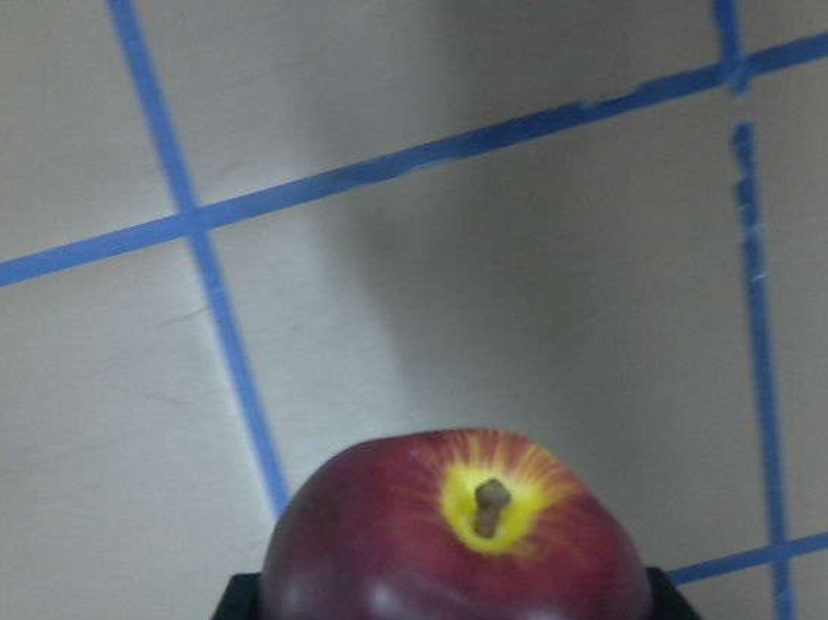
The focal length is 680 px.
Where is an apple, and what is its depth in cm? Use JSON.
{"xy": [442, 562], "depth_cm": 12.6}
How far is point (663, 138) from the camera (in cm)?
29.2
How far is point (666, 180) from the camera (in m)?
0.298
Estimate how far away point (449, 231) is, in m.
0.302
